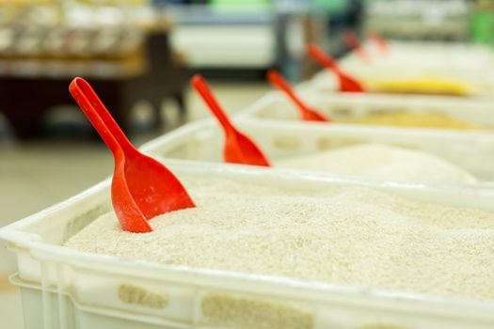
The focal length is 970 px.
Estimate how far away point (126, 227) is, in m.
1.11
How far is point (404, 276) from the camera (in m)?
0.99
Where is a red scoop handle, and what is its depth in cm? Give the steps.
Position in the image: (99, 115)
Edge pixels: (72, 80), (126, 151)
Size in pixels = √((126 − 72)² + (151 − 80)²) = 89 px
Physical size ≈ 10.3 cm
Distance = focal length × physical size ÷ size in pixels = 970 × 10.3 ÷ 89 = 112.3 cm
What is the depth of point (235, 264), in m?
0.99
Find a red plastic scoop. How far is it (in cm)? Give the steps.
Position in the image: (131, 170)
Edge pixels: (76, 78), (159, 213)
Size in pixels = √((159 − 76)² + (213 − 78)²) = 158 px
Physical size ≈ 19.3 cm
Distance = focal length × physical size ÷ size in pixels = 970 × 19.3 ÷ 158 = 118.5 cm
